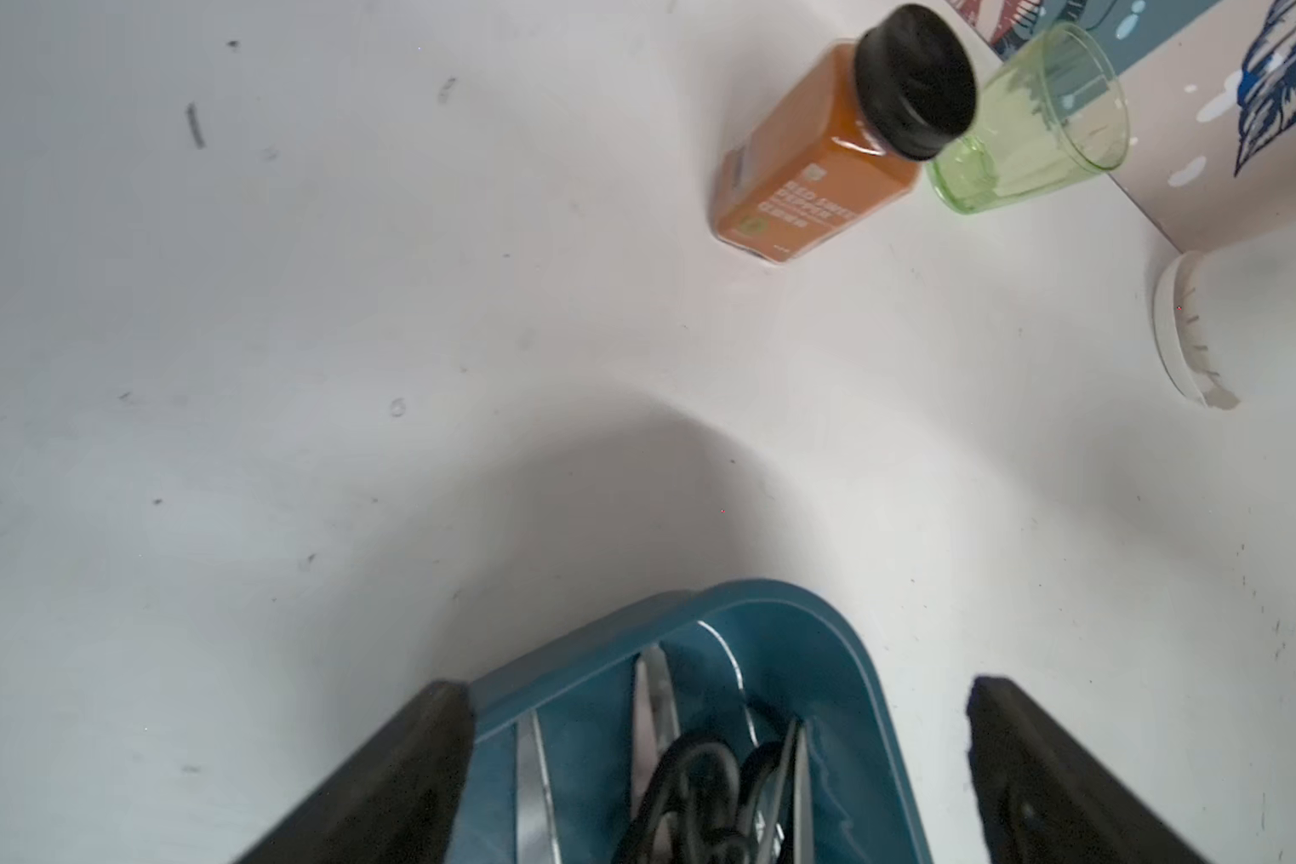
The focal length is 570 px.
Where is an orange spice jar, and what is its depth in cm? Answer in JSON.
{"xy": [882, 102], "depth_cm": 17.8}
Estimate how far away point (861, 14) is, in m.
0.335
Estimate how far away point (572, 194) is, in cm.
23.0
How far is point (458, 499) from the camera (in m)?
0.192
